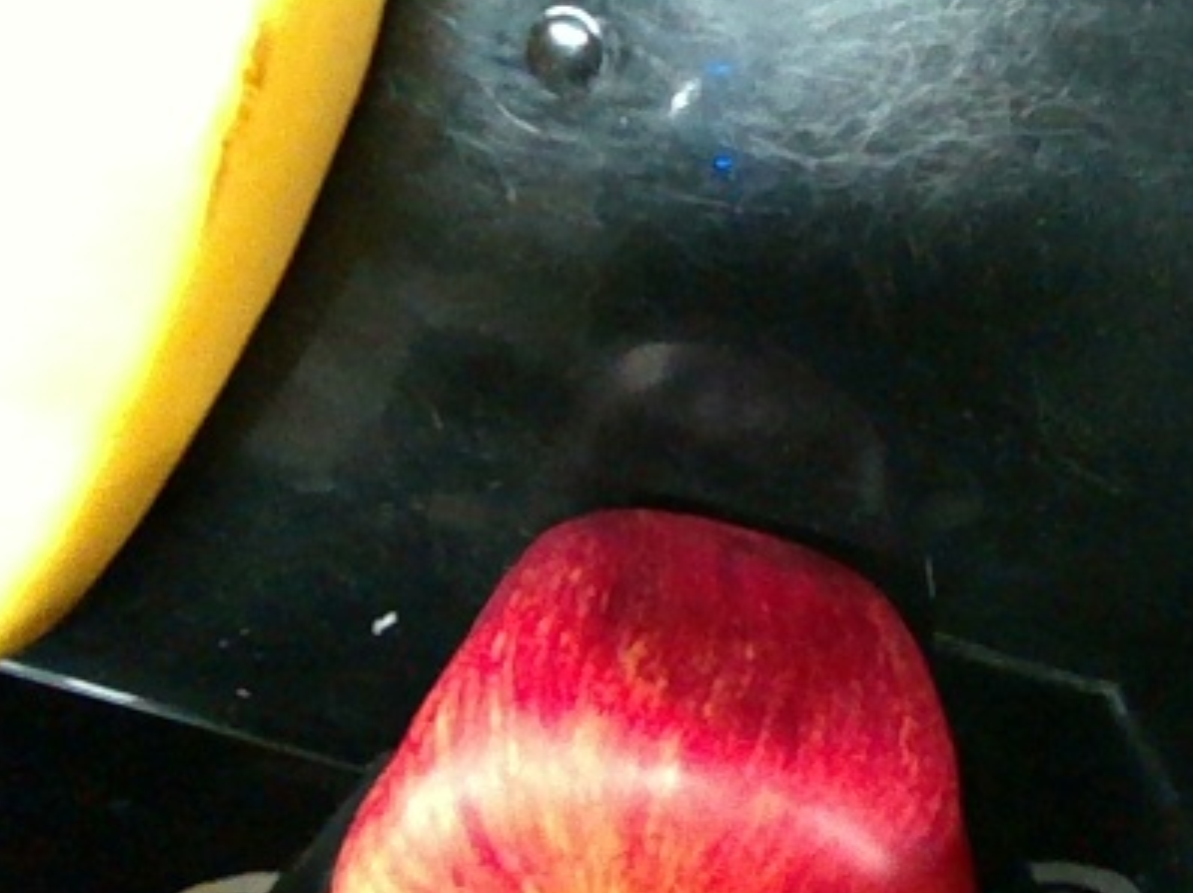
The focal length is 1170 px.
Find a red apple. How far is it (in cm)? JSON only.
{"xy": [654, 780], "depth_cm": 10.0}
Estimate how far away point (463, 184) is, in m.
0.147
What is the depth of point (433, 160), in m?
0.146
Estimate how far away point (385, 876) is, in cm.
10.2
